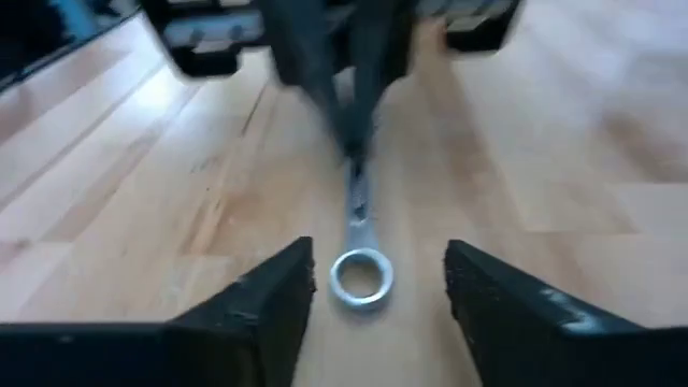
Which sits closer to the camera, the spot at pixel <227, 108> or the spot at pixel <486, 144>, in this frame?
spot at pixel <486, 144>
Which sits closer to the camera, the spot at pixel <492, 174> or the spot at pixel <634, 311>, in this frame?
spot at pixel <634, 311>
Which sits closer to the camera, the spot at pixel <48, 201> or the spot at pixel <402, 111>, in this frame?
spot at pixel <48, 201>
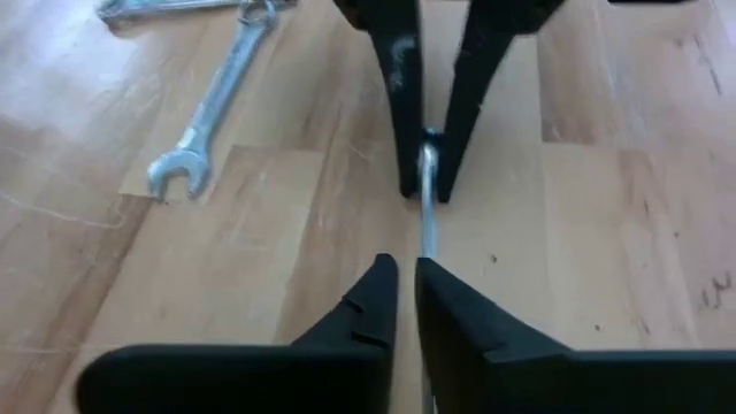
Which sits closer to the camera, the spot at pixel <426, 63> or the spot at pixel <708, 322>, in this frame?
spot at pixel <708, 322>
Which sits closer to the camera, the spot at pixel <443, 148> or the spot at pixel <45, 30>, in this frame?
spot at pixel <443, 148>
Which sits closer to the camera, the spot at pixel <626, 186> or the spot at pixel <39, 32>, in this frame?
spot at pixel <626, 186>
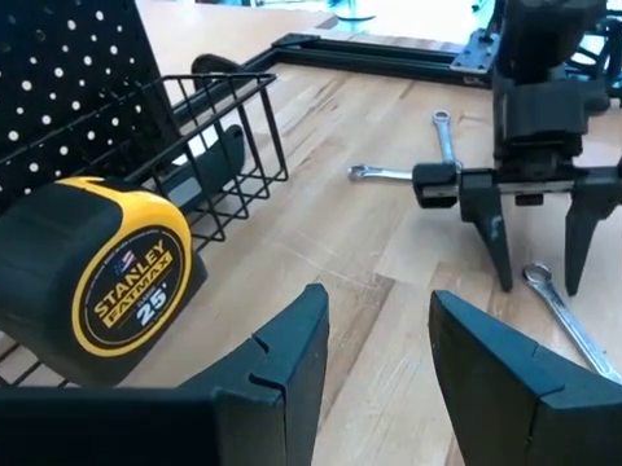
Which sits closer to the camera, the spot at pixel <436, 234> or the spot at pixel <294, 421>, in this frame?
spot at pixel <294, 421>
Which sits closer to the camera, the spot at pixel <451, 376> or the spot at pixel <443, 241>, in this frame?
spot at pixel <451, 376>
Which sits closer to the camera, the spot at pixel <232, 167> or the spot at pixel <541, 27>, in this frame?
spot at pixel <541, 27>
